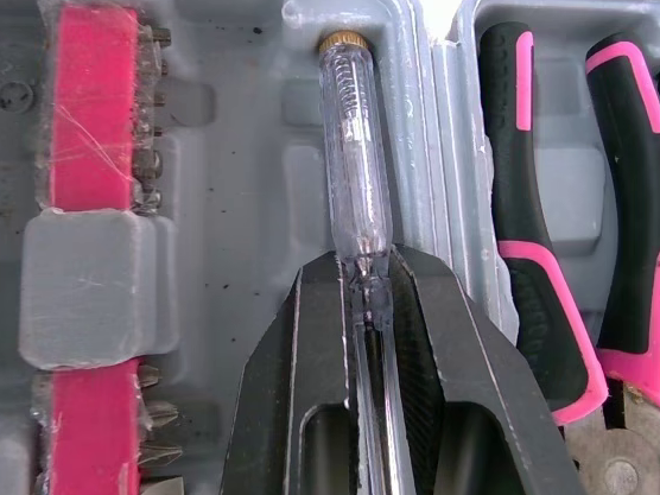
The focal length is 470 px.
The Euclidean distance from pixel 188,427 to the pink bit strip at 88,93 measures 7.1 centimeters.
Along the camera's viewing axis, pixel 194,8 is 10.1 centimeters out.
Subtracting the depth of pixel 195,35 from that of pixel 557,52 gives 2.2 centimeters.
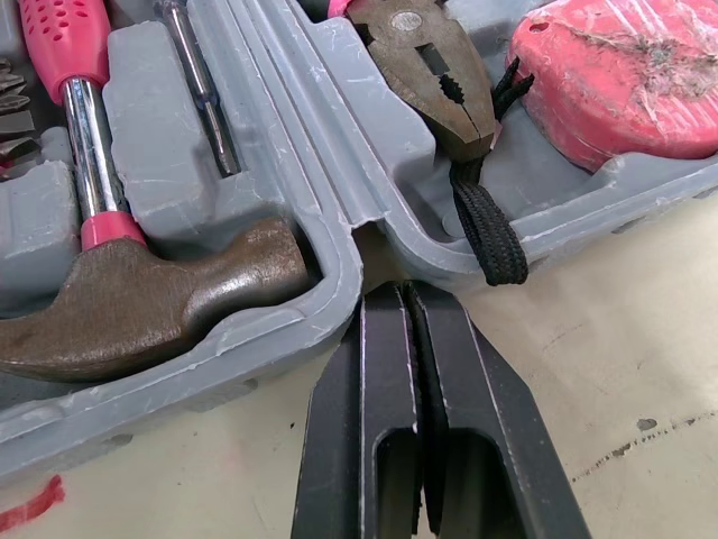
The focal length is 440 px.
The Euclidean distance from pixel 616,129 to the hammer at 145,304 measures 10.8 centimeters.
Along the camera's viewing axis, the hammer at 145,304 is 8.2 centimeters out.
Subtracting the depth of pixel 312,329 from that of pixel 616,129 gives 2.1 centimeters.
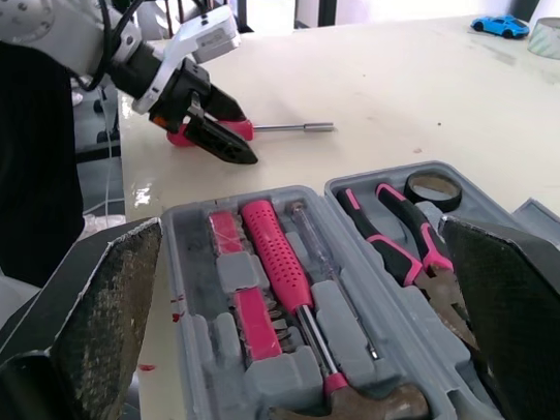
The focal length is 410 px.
The Euclidean distance from pixel 268,342 to the car at 501,26 measures 74.6 centimeters.
Along the camera's viewing axis, the car at 501,26 is 71.0 centimeters out.
Subtracting the depth of pixel 400,337 from that of pixel 147,63 gives 11.9 centimeters.
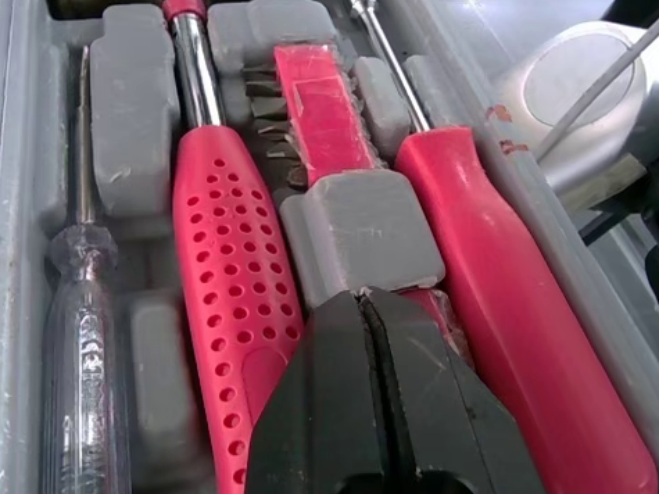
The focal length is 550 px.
The Euclidean distance from the pink hammer at 228,279 to pixel 378,382 measures 4.0 centimeters.
Along the camera's viewing axis, the pink hammer at 228,279 is 10.1 centimeters out.
